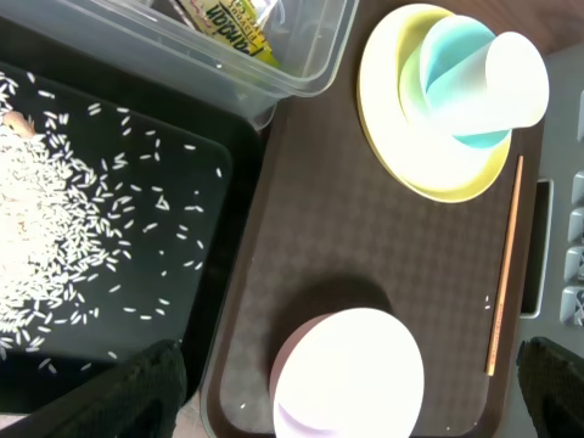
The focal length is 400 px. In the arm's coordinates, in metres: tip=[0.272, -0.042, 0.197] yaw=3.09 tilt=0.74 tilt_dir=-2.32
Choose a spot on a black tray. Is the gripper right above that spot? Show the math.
Black tray: pixel (10, 388)
Going straight down, the gripper lands at: (196, 291)
Offset right in the image ≈ -0.096 m
Offset up in the image ≈ -0.050 m
Image right, in the arm's axes = (cos(yaw), sin(yaw)) = (cos(3.09), sin(3.09)) = (-0.999, 0.052)
Image up, in the arm's axes = (-sin(yaw), cos(yaw)) = (-0.052, -0.999)
Move = offset right × image right + offset up × image up = -0.096 × (-0.999, 0.052) + (-0.050) × (-0.052, -0.999) = (0.099, 0.045) m
Goal = tip + move = (0.272, -0.042) + (0.099, 0.045) = (0.371, 0.003) m
Distance to move = √(0.099² + 0.045²) = 0.109 m
Lined up (within 0.02 m)? 0.109 ≥ 0.02, so no
